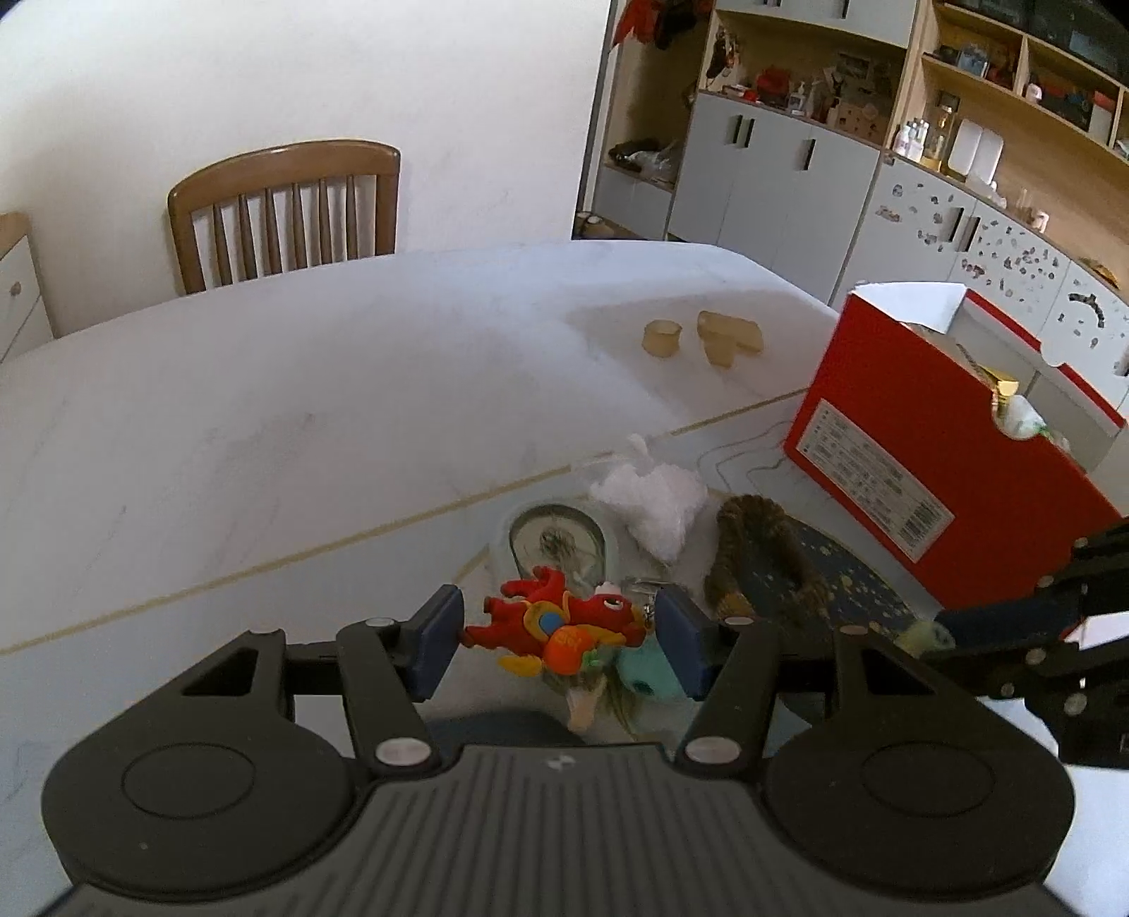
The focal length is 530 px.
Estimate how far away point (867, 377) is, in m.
0.24
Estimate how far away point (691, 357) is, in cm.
37.0
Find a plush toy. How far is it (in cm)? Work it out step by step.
Pixel: (558, 632)
Endpoints: (484, 607), (630, 646)
Apparent size = √((630 − 484)² + (646 − 607)²) = 151 px
Real size ≈ 4.5 cm
Depth = focal length × real size / apparent size = 530 × 4.5 / 151 = 15.8 cm
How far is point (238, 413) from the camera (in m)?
0.26
